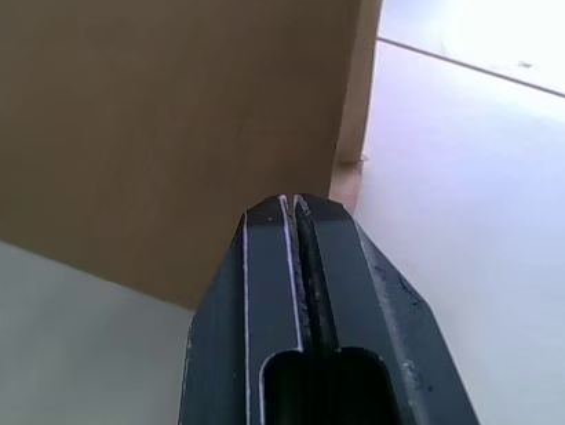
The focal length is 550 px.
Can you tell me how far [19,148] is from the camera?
0.174 meters

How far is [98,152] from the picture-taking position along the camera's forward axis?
0.523ft

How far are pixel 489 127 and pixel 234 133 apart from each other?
0.166 meters

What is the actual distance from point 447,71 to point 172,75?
0.626 ft

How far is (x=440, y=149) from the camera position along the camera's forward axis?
249 millimetres

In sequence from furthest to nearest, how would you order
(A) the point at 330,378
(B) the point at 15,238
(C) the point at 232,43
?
(B) the point at 15,238 > (C) the point at 232,43 > (A) the point at 330,378

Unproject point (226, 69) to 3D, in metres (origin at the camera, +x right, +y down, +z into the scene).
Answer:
(-0.014, -0.035, 0.132)

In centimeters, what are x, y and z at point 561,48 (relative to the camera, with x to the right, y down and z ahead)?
(15.4, -9.1, 30.3)

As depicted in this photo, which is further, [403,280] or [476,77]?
[476,77]

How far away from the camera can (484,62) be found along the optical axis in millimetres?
291

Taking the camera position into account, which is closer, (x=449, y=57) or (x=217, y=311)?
(x=217, y=311)

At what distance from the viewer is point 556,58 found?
29.7 centimetres

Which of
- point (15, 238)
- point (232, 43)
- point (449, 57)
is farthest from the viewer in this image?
point (449, 57)

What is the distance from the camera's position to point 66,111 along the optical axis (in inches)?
6.14

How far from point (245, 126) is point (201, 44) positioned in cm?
2.3

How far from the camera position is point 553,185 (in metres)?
0.242

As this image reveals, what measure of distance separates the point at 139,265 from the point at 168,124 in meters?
0.059

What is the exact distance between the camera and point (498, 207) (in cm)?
23.2

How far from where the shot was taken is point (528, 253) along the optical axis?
0.221 meters

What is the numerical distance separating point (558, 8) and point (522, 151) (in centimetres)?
13.4

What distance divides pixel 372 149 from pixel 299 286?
18.3cm

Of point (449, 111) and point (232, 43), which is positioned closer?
point (232, 43)

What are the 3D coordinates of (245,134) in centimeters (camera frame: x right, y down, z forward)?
(-0.9, -2.0, 13.7)
